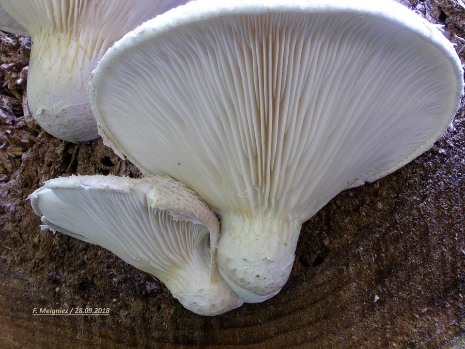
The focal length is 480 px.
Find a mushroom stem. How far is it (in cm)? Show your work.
Pixel: (64, 90)
Endpoints: (56, 33), (68, 140)
Size in pixels = √((68 − 56)² + (140 − 33)²) = 108 px
Real size ≈ 3.5 cm
Depth = focal length × real size / size in pixels = 480 × 3.5 / 108 = 15.6 cm
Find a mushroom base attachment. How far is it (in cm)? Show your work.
Pixel: (256, 254)
Endpoints: (245, 301), (266, 215)
Size in pixels = √((266 − 245)² + (301 − 215)²) = 89 px
Real size ≈ 2.5 cm
Depth = focal length × real size / size in pixels = 480 × 2.5 / 89 = 13.5 cm
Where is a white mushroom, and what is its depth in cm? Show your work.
Pixel: (144, 231)
Endpoints: (46, 181), (242, 302)
Size in pixels = √((242 − 46)² + (302 − 181)²) = 230 px
Real size ≈ 6.6 cm
Depth = focal length × real size / size in pixels = 480 × 6.6 / 230 = 13.8 cm
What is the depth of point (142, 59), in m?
0.113
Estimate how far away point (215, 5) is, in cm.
9.7
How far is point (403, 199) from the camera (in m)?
0.140
